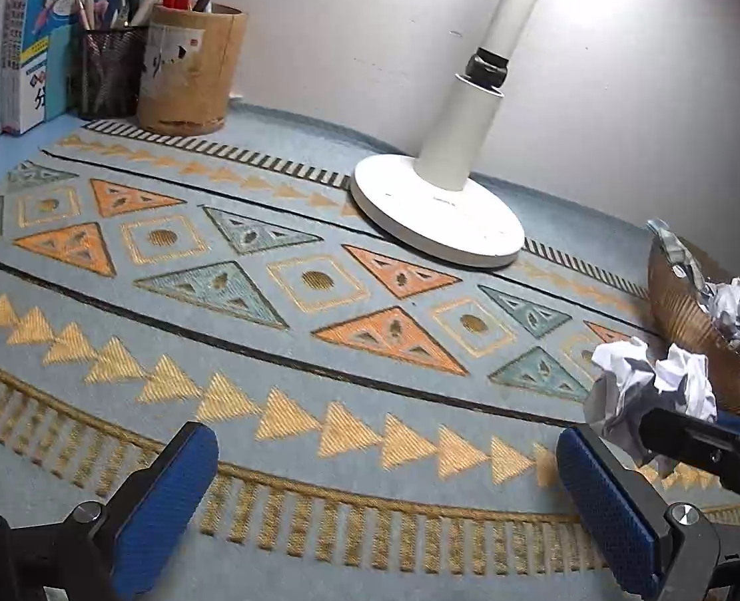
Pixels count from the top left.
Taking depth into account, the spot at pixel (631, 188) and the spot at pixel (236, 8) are 477mm apart.
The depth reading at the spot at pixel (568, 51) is 324mm.
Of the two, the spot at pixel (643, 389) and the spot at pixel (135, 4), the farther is the spot at pixel (135, 4).
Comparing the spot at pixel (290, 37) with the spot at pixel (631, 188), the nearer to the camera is the spot at pixel (290, 37).
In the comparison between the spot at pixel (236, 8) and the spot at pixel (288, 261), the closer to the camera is the spot at pixel (288, 261).
